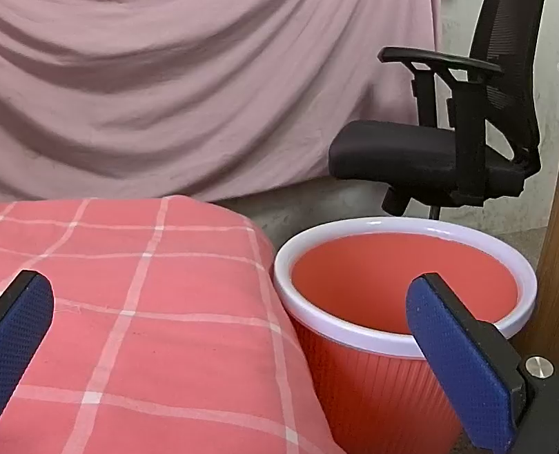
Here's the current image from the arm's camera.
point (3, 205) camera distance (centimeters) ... 47.9
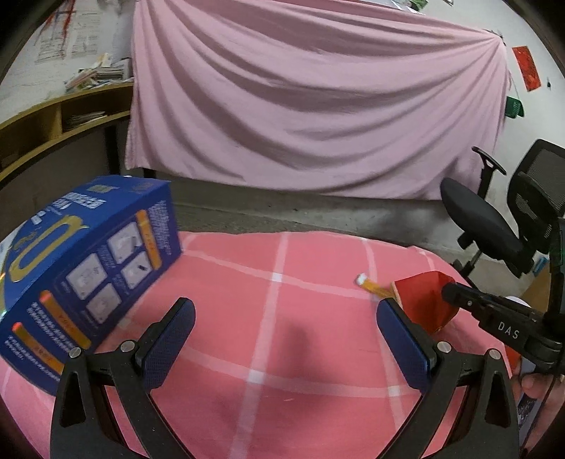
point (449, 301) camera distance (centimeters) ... 14.8
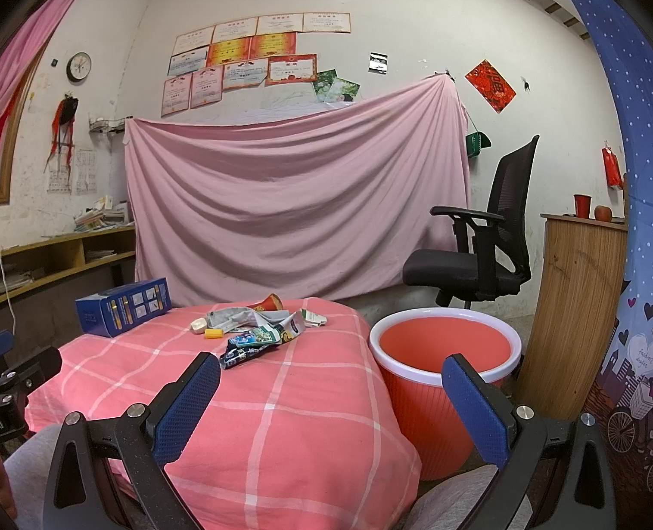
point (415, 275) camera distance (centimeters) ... 83.9
